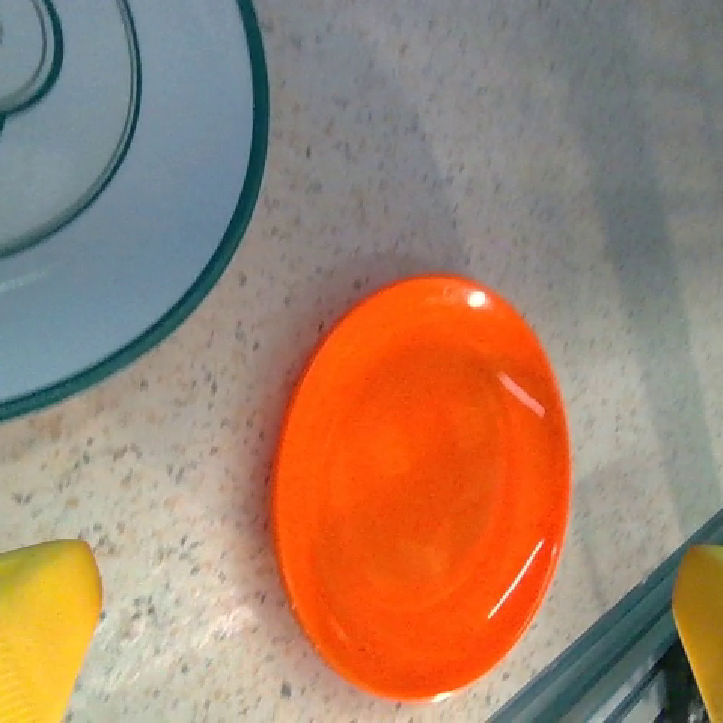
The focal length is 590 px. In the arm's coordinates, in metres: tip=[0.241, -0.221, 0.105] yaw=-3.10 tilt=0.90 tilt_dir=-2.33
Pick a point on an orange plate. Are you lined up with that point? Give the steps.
Orange plate: at (422, 485)
Spot straight below the gripper: (159, 507)
Offset right in the picture ≈ 0.099 m
Offset up in the picture ≈ 0.000 m
Picture right, in the arm's axes = (cos(yaw), sin(yaw)) = (cos(-3.10), sin(-3.10)) = (-0.999, -0.042)
Picture up, in the arm's axes = (-sin(yaw), cos(yaw)) = (0.042, -0.999)
Move = offset right * picture right + offset up * picture up = 0.099 * (-0.999, -0.042) + 0.000 * (0.042, -0.999) = (-0.099, -0.004) m
Goal = tip + move = (0.241, -0.221) + (-0.099, -0.004) = (0.142, -0.225) m
Distance to move = sqrt((-0.099)^2 + (-0.004)^2) = 0.099 m
Lined up (within 0.02 m)? 0.099 >= 0.02, so no
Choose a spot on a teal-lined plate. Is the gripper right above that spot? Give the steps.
Teal-lined plate: at (80, 142)
Spot straight below the gripper: (159, 507)
Offset right in the picture ≈ -0.028 m
Offset up in the picture ≈ 0.095 m
Picture right, in the arm's axes = (cos(yaw), sin(yaw)) = (cos(-3.10), sin(-3.10)) = (-0.999, -0.042)
Picture up, in the arm's axes = (-sin(yaw), cos(yaw)) = (0.042, -0.999)
Move = offset right * picture right + offset up * picture up = -0.028 * (-0.999, -0.042) + 0.095 * (0.042, -0.999) = (0.032, -0.094) m
Goal = tip + move = (0.241, -0.221) + (0.032, -0.094) = (0.273, -0.315) m
Distance to move = sqrt(0.032^2 + (-0.094)^2) = 0.099 m
Lined up (within 0.02 m)? 0.099 >= 0.02, so no
